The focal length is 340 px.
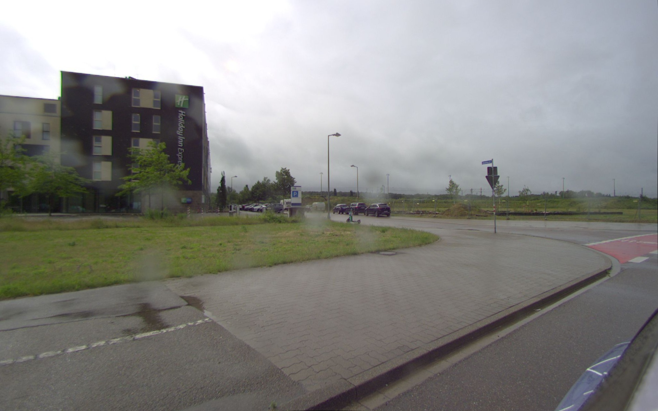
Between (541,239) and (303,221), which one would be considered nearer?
(541,239)

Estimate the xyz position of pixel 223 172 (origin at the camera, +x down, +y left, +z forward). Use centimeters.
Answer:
(-418, 1507, 5067)

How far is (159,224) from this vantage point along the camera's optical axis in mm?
20181

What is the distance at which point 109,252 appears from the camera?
9597mm

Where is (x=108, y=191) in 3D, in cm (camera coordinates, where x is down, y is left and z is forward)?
(-138, 2982, 4699)

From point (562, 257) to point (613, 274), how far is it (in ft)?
5.74

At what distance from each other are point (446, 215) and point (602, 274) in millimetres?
29242

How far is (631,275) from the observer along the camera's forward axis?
7.24m

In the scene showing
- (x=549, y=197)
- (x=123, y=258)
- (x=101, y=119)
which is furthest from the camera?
(x=101, y=119)

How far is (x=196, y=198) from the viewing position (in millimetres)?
44347

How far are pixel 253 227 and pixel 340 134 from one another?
13.2 metres

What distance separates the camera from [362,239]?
13642 millimetres

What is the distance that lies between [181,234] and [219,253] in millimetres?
6623

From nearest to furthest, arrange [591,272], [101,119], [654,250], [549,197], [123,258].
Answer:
[591,272] → [123,258] → [654,250] → [549,197] → [101,119]

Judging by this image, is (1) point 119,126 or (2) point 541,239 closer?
(2) point 541,239

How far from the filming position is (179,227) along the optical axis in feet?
61.1

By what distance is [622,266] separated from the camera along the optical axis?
324 inches

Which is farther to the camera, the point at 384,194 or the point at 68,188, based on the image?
the point at 384,194

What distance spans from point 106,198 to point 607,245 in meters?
46.8

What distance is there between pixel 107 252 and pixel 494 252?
11.0 meters

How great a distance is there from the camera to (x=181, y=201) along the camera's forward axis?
143 ft

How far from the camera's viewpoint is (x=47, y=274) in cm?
631

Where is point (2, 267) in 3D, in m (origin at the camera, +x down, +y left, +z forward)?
(1.33, 6.77, 7.16)
